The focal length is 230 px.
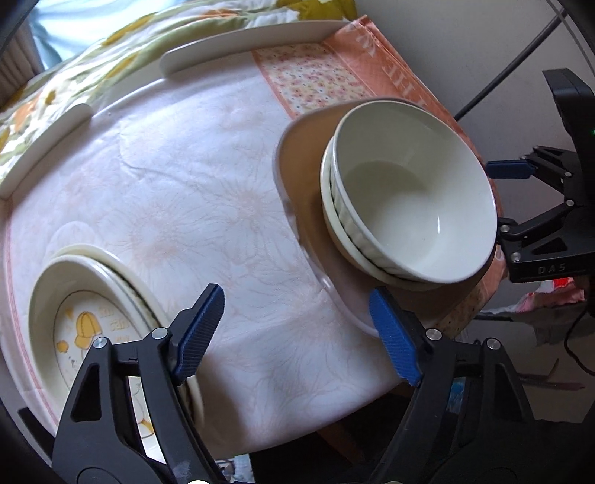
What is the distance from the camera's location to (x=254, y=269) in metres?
0.162

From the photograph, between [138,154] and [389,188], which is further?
[138,154]

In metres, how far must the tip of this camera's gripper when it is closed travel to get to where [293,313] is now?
0.036

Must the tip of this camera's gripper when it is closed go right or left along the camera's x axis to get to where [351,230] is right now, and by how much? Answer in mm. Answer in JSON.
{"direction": "right", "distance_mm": 24}

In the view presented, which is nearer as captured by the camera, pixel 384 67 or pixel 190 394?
pixel 190 394

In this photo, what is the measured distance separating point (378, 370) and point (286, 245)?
0.125m

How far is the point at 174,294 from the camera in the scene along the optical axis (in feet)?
0.487

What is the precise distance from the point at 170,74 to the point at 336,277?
283 mm

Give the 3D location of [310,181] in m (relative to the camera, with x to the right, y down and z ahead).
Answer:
(0.007, -0.025, 0.122)

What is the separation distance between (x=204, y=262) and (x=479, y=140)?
0.789m

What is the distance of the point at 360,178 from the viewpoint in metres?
0.149

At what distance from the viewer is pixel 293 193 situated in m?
0.116

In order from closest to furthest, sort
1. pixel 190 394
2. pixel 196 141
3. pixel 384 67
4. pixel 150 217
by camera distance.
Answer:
pixel 190 394 < pixel 150 217 < pixel 196 141 < pixel 384 67

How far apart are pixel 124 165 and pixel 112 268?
11.2 centimetres

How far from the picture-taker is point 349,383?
14.4cm

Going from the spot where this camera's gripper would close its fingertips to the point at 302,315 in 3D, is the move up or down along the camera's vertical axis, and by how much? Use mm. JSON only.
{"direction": "down", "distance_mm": 28}

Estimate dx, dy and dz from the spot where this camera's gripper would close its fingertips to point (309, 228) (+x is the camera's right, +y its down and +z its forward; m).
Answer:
(0.007, -0.035, -0.016)

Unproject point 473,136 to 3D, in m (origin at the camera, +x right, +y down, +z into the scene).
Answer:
(0.562, -0.292, 0.525)

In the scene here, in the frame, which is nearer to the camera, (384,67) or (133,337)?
(133,337)

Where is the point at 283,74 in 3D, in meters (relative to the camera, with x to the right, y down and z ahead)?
(-0.015, -0.176, 0.221)

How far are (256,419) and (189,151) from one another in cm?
23.0

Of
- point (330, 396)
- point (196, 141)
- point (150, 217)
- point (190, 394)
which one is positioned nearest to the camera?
point (190, 394)

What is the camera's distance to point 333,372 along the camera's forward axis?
146 millimetres

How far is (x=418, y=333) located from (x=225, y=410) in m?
0.151

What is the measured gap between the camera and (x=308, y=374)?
144 millimetres

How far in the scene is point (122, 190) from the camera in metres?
0.164

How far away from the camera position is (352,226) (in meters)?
0.095
